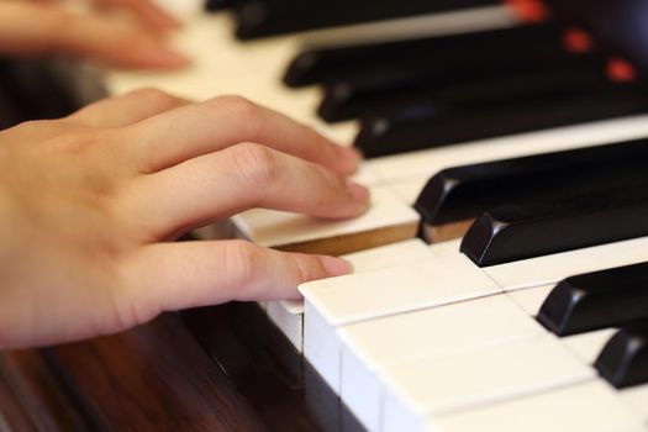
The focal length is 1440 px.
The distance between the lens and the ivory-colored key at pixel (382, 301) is 34.2cm.
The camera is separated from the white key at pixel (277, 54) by 50.3cm.
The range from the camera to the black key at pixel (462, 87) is 45.1cm.
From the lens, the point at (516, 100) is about 44.5cm away.
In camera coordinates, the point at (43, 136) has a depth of 37.3cm.
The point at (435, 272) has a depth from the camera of 35.5cm.
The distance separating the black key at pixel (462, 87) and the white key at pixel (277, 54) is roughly 8.1cm.
